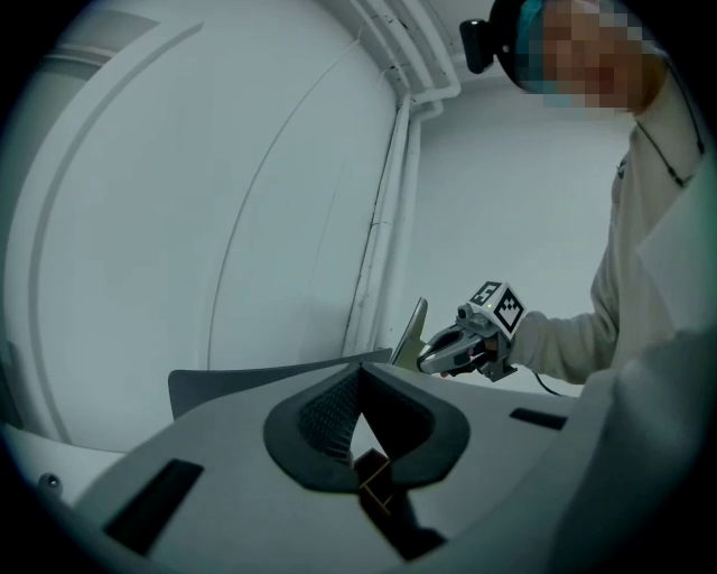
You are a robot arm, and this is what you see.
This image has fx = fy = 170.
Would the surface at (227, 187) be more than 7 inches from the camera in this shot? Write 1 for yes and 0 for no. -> 1
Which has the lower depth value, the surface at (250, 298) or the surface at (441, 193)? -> the surface at (250, 298)
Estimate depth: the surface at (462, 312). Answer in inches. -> 10.7 inches
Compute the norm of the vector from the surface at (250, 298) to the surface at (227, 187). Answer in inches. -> 11.4 inches
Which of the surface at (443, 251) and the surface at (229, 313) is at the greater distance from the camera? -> the surface at (443, 251)
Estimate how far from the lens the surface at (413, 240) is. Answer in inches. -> 43.2 inches
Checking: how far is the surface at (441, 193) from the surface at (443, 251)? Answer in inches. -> 18.1 inches
